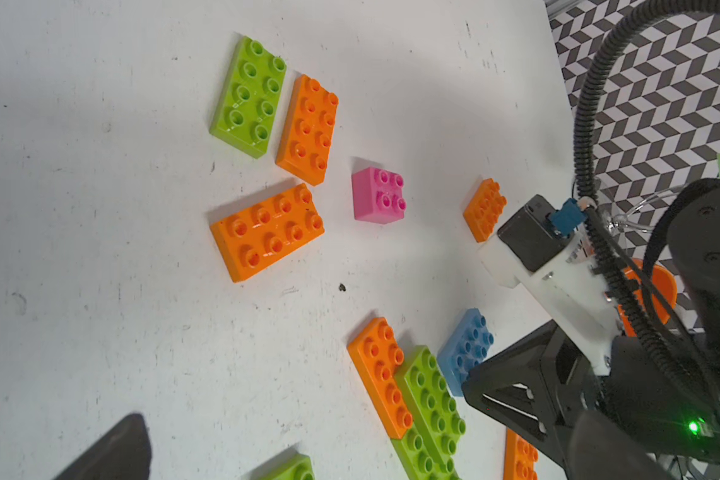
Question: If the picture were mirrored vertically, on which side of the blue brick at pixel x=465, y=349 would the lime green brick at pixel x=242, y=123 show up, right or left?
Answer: left

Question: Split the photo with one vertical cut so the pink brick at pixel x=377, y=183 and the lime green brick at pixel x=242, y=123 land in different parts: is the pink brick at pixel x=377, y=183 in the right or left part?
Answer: right

